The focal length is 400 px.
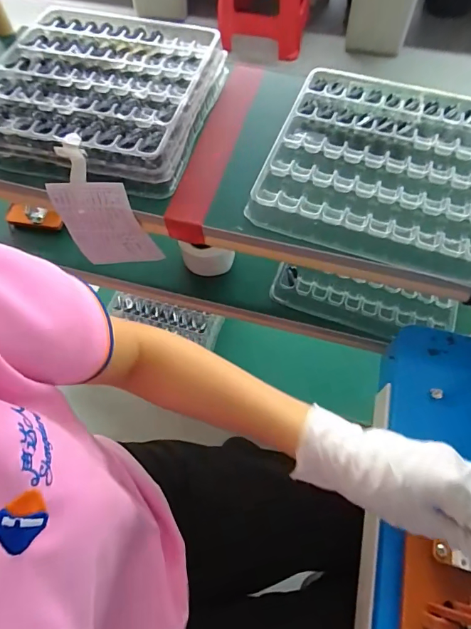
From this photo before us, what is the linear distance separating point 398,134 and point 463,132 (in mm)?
85

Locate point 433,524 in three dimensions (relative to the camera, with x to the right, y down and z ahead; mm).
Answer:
(138, 145, 280)

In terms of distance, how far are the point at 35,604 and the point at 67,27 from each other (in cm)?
63.1

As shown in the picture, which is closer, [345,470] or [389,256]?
[345,470]

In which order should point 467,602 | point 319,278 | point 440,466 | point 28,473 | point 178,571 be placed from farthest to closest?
point 319,278
point 178,571
point 467,602
point 440,466
point 28,473

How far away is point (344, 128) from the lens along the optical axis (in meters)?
0.465

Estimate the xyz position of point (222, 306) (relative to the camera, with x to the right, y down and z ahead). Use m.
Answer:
(-0.018, -0.013, 0.597)

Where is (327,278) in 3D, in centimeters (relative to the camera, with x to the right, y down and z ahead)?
(13.7, -5.4, 58.5)

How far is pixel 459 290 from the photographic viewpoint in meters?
0.405

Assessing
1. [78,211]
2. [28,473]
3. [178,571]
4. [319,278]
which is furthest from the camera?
[319,278]

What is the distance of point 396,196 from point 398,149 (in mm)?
77

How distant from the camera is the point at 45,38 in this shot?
0.513 metres

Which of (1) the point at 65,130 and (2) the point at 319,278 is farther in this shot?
(2) the point at 319,278

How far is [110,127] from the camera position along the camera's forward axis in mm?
445

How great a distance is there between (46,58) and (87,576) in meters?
0.565

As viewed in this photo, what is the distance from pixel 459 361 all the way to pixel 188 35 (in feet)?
1.743

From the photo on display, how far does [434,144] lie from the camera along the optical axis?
0.446 metres

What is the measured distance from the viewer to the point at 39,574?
216 mm

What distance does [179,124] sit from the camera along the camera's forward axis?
0.467 metres

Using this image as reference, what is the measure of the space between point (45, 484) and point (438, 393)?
1.248 ft

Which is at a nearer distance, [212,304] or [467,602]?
[467,602]

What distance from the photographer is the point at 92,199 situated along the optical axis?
450mm

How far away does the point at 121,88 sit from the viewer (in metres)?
0.470
